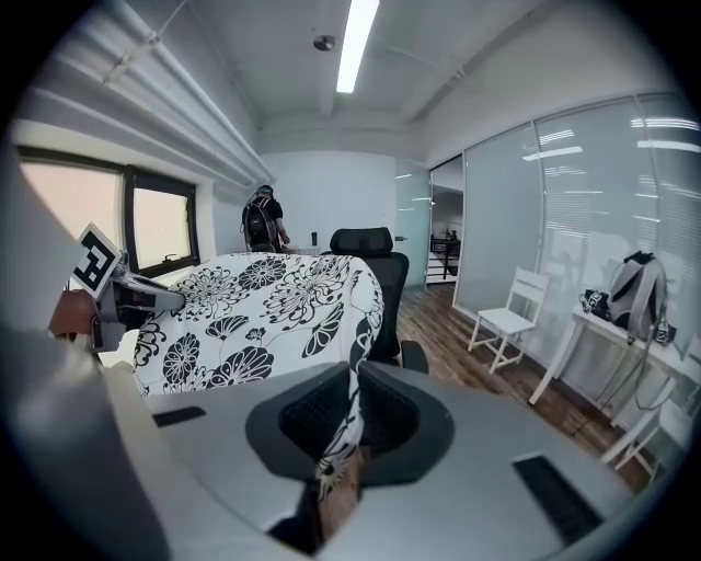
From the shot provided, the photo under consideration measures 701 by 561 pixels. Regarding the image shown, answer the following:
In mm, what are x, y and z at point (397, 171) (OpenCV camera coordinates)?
(681, -1783, 2328)

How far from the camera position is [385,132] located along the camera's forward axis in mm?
2145

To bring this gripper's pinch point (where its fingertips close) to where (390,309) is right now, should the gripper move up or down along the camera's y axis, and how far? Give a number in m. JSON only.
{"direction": "down", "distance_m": 0.082}

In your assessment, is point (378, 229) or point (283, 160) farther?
point (283, 160)

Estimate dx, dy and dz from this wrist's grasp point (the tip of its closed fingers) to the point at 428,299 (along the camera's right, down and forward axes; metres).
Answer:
(1.192, 0.221, 2.403)

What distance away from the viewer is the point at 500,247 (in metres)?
1.408

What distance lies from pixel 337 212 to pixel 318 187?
0.470 meters

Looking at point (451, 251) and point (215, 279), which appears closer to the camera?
point (215, 279)

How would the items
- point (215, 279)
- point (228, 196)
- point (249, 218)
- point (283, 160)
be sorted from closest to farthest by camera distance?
point (215, 279)
point (249, 218)
point (228, 196)
point (283, 160)

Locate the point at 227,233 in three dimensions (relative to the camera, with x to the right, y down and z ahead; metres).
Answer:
(-1.571, -0.601, 1.710)

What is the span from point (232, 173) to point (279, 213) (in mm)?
912

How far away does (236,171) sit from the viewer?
1.531 m

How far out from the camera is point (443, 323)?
1822 mm

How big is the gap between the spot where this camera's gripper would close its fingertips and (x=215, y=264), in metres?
0.313

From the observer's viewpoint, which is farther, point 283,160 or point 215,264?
point 283,160

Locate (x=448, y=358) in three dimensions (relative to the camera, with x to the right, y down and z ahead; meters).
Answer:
(0.823, 0.670, 1.266)

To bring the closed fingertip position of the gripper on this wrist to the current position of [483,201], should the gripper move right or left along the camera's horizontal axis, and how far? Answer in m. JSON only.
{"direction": "right", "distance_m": 1.502}

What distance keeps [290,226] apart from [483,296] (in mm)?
2762

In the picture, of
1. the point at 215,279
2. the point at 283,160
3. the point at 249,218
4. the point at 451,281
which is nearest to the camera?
the point at 215,279

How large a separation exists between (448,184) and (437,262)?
1729mm

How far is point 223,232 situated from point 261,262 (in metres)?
2.001

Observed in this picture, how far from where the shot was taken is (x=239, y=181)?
71.97 inches

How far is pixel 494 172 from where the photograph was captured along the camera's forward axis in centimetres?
127.4

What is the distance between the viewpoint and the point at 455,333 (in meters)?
1.606

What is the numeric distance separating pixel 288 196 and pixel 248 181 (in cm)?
64.8

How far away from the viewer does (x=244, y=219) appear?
1.465m

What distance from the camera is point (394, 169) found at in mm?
2314
